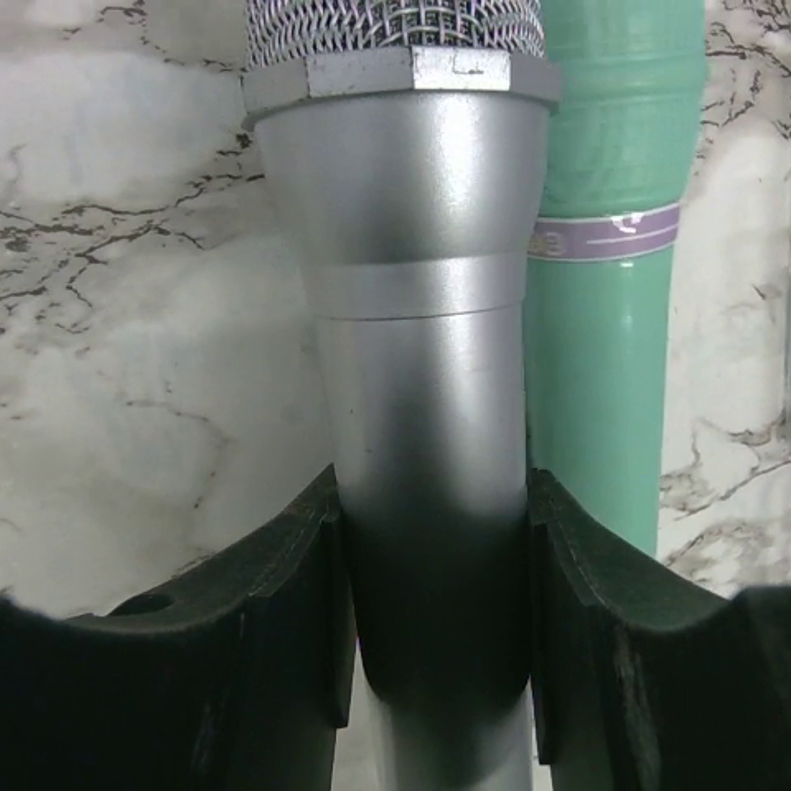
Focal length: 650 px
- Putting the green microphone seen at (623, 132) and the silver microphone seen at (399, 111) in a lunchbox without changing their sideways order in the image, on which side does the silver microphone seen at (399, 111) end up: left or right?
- Left.
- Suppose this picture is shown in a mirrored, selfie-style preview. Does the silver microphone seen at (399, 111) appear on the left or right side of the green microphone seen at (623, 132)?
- Right.
